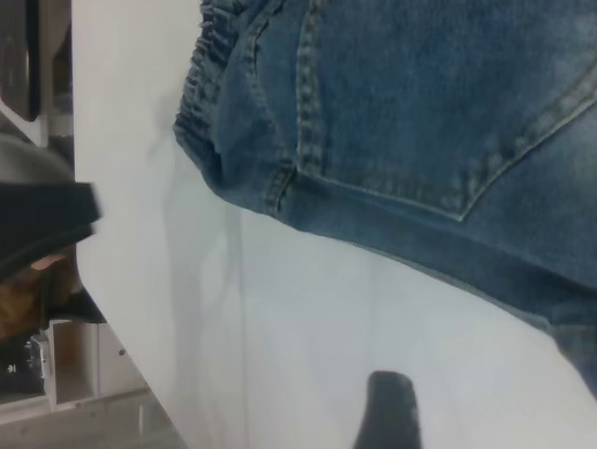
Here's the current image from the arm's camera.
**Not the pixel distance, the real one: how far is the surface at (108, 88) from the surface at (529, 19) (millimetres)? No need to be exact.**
Roughly 558 mm.

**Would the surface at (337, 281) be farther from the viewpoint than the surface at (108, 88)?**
No.

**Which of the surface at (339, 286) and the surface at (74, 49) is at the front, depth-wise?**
The surface at (339, 286).

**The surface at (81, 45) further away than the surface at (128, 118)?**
Yes.

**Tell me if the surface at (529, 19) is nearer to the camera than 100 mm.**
No.

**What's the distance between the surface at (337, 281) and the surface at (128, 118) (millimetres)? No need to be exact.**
Roughly 360 mm.

